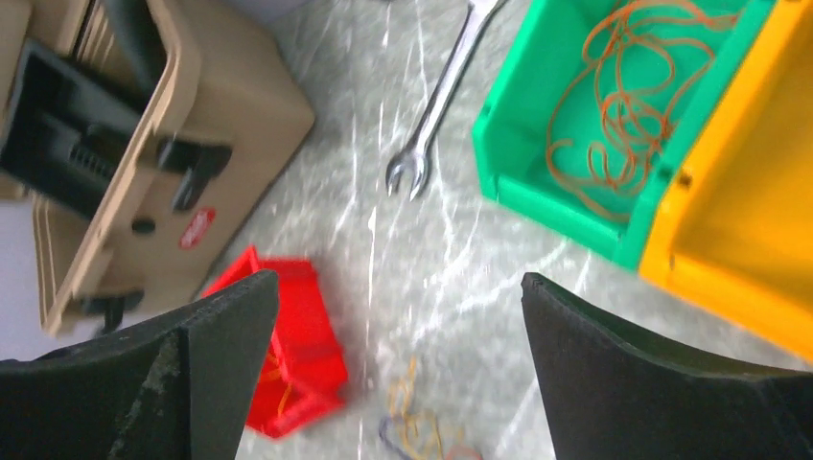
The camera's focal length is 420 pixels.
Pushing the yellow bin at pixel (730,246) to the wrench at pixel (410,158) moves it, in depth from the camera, farther
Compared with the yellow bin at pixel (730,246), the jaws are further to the left in the image.
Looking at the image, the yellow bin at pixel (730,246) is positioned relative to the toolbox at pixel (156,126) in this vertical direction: down.
